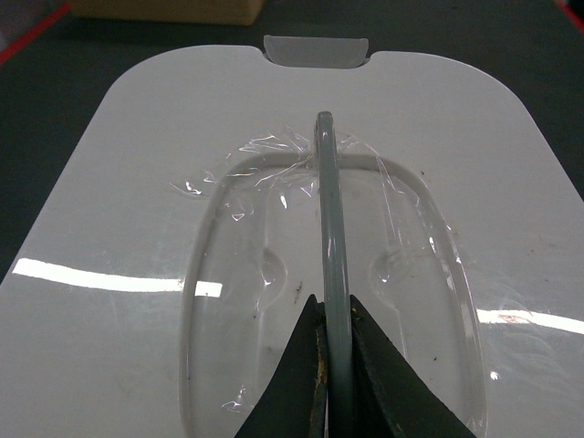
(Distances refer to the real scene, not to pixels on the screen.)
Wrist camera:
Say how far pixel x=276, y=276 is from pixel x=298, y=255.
1.2 cm
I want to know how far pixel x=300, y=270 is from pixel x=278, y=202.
3.2 cm
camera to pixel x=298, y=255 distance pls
13.8 cm
